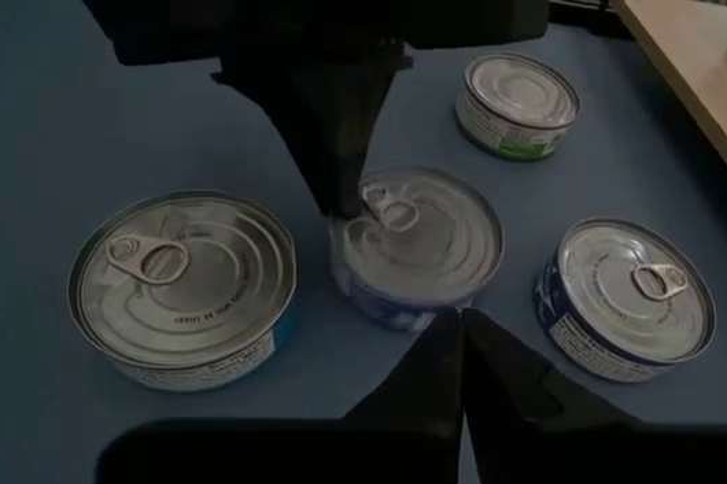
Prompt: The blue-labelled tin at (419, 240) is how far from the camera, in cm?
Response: Approximately 22.0 centimetres.

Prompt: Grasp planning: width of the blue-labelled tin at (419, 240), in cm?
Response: Approximately 7.0 centimetres.

